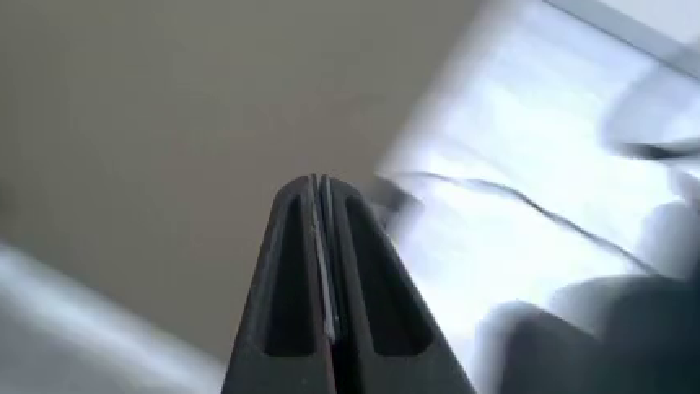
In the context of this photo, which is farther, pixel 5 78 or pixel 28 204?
pixel 28 204

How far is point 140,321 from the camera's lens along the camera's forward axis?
30.29 inches

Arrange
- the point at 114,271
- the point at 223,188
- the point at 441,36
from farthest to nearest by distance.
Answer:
the point at 114,271
the point at 223,188
the point at 441,36

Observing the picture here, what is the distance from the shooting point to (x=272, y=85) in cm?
40.3

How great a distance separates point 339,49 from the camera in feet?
1.238

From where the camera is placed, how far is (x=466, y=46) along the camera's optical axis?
368 millimetres

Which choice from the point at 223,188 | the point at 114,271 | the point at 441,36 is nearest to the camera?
the point at 441,36

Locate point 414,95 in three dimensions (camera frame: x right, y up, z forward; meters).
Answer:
(0.045, 0.074, 0.398)

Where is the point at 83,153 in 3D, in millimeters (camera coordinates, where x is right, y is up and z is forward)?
(-254, 42, 477)

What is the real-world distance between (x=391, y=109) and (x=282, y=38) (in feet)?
0.318

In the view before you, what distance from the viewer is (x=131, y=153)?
18.48 inches

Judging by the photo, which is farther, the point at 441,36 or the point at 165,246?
the point at 165,246

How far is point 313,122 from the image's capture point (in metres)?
0.423

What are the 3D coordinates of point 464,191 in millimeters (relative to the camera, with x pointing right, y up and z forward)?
(260, 13, 1281)

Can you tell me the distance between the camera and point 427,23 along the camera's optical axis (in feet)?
1.179

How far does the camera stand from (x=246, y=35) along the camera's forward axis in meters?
0.375

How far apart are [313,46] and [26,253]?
48.3 cm

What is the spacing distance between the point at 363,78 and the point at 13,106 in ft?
1.049

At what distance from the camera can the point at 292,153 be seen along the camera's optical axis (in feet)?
1.467

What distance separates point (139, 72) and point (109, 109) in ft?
0.180

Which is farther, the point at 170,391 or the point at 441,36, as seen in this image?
the point at 170,391

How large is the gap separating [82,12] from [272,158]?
185 mm

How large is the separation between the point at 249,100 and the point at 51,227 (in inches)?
12.83
